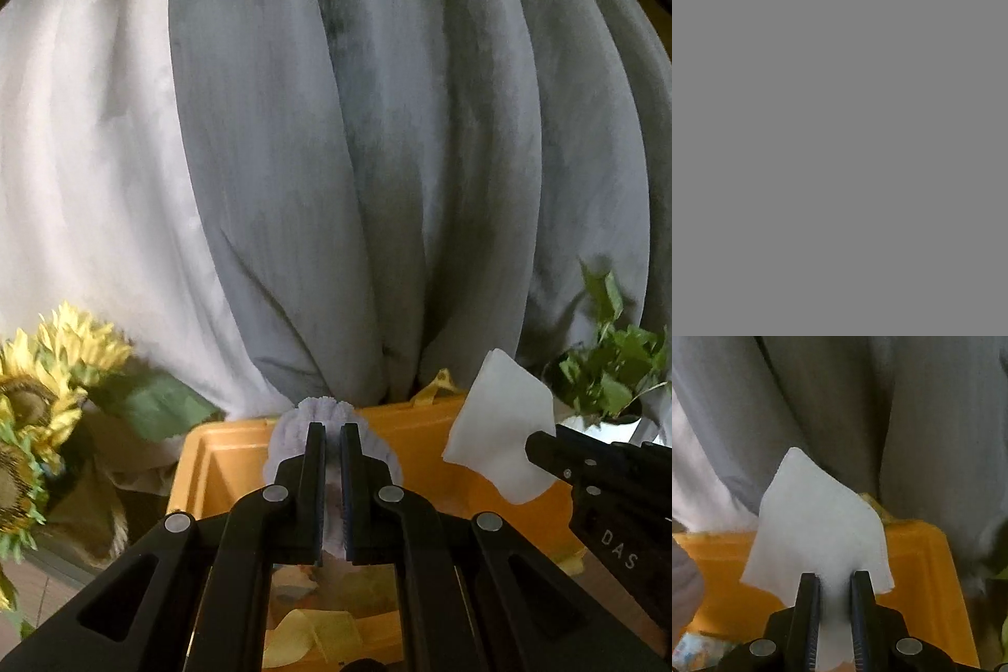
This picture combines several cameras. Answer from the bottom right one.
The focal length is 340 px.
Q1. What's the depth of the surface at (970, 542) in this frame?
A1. In this image, the depth of the surface at (970, 542) is roughly 0.320 m.

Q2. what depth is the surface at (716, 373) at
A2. The surface at (716, 373) lies at roughly 0.241 m from the camera.

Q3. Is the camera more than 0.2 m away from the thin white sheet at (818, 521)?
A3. no

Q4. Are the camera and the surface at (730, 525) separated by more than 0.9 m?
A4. no

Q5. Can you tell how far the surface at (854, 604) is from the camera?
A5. The surface at (854, 604) is at a depth of 0.100 m.

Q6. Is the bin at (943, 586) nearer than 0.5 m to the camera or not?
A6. yes

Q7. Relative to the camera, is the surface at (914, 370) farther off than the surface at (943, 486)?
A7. no

